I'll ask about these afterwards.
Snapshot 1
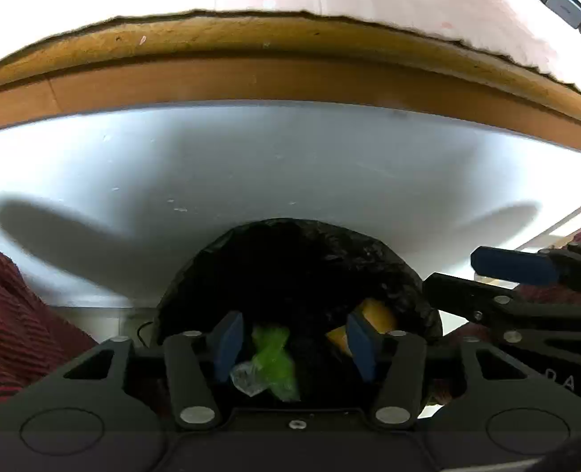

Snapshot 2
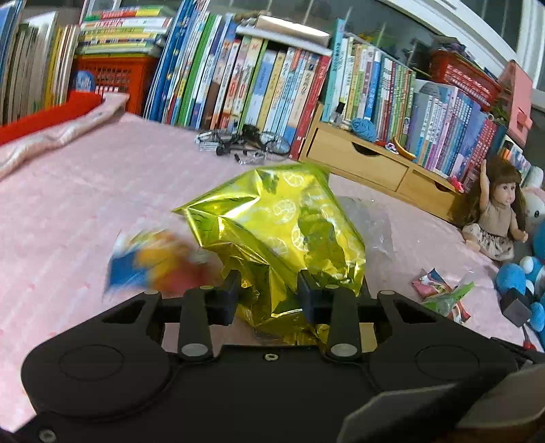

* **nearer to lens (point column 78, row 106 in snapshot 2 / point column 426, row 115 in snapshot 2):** point column 78, row 106 in snapshot 2
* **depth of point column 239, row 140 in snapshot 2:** 0.452 m
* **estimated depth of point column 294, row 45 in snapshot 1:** 0.139 m
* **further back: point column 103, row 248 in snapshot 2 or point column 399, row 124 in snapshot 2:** point column 399, row 124 in snapshot 2
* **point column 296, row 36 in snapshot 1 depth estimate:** 0.133 m
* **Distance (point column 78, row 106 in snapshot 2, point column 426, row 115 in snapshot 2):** 0.737 m
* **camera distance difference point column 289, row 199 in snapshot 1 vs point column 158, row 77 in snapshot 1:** 0.195 m
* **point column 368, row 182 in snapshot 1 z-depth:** 0.329 m
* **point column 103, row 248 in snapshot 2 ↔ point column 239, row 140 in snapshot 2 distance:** 0.330 m
